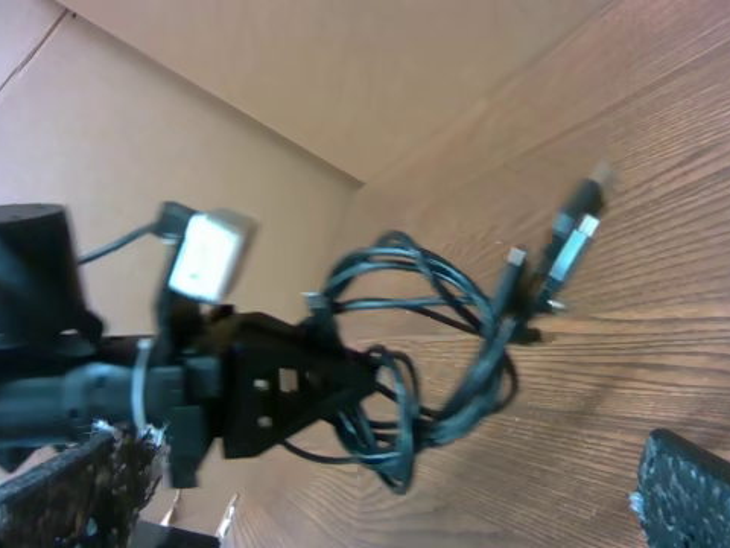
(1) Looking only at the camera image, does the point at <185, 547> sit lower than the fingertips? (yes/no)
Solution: Yes.
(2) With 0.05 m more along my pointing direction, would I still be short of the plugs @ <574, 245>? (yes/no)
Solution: Yes.
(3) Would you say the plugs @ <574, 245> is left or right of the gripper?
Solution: Right.
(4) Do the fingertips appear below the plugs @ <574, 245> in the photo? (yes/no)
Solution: Yes.
